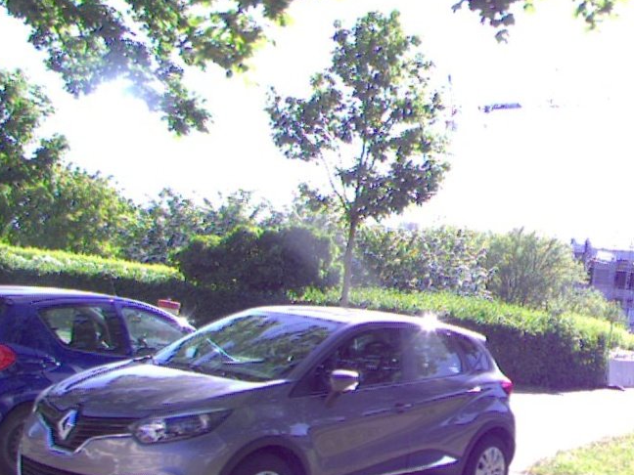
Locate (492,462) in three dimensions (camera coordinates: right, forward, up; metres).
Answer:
(1.46, 8.03, -1.84)

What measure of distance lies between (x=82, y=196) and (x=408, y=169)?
125ft

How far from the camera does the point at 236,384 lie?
637 cm

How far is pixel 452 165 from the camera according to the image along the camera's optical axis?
19.7 m

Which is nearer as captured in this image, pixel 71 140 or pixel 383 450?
pixel 383 450

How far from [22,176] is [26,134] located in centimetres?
112

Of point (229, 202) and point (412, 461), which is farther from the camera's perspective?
point (229, 202)

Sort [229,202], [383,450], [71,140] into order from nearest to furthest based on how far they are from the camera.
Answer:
[383,450] → [71,140] → [229,202]

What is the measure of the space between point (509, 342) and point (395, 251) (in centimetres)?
2126

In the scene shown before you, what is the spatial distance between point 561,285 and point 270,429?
48497mm

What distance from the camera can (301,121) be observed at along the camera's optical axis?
19.2 m

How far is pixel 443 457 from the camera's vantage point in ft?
24.8

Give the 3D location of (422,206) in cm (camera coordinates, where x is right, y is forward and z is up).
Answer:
(211, 1959, 60)

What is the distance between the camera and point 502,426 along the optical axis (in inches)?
315

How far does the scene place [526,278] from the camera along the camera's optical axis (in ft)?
171

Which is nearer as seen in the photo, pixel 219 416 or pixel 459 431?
pixel 219 416

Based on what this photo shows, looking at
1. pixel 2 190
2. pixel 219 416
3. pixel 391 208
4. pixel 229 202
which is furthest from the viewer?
pixel 229 202

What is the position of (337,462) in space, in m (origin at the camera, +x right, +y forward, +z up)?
(0.13, 6.74, -1.50)

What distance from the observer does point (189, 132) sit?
13.1 m

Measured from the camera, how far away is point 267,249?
26.4 meters

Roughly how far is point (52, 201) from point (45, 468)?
49.0 metres

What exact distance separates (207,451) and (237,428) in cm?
23

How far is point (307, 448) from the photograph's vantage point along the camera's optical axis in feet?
21.2
